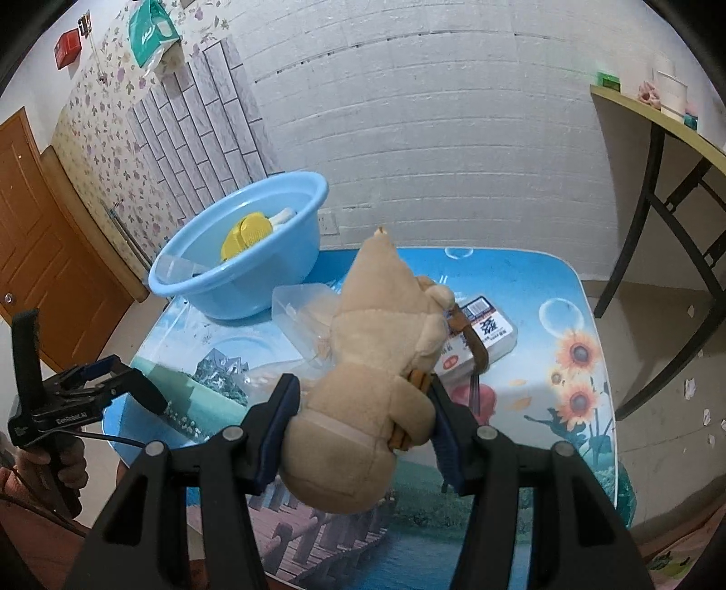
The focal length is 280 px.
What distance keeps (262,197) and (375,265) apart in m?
0.341

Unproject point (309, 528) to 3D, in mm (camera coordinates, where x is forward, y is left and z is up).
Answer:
(142, 34, -152)

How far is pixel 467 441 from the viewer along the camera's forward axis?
0.071m

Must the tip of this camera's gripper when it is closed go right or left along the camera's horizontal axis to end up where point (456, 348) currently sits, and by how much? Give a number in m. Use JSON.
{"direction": "right", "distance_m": 0.067}

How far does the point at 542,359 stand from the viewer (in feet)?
0.615

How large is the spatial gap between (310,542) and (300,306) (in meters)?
0.187

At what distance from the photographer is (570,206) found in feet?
1.892

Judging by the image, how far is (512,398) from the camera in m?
0.175

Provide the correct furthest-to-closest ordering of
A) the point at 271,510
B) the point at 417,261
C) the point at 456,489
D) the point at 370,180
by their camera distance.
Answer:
1. the point at 370,180
2. the point at 417,261
3. the point at 271,510
4. the point at 456,489

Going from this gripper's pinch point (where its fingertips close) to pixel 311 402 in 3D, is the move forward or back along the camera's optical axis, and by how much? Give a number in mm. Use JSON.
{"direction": "back", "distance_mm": 41}

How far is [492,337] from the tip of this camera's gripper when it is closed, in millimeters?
109

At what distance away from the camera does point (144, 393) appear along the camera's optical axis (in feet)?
0.657

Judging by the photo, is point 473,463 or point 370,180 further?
point 370,180

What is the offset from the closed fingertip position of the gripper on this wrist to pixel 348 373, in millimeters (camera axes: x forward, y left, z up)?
(-36, 5, 13)

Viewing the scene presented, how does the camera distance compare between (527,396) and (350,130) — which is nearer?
(527,396)

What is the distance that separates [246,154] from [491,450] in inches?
36.38

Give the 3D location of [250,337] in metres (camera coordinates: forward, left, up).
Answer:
(0.284, 0.118, -0.035)

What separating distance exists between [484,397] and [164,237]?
4.991ft

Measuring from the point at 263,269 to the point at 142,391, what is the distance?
17.5 centimetres

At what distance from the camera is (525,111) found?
444mm

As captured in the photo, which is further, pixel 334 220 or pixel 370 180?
pixel 334 220

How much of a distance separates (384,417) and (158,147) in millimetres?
1200

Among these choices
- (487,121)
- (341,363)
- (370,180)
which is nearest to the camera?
(341,363)

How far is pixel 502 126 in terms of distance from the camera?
0.497m

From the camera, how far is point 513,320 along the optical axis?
0.722 feet

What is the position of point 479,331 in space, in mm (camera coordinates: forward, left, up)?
(189, -88, -19)

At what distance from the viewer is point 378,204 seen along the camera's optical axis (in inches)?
30.62
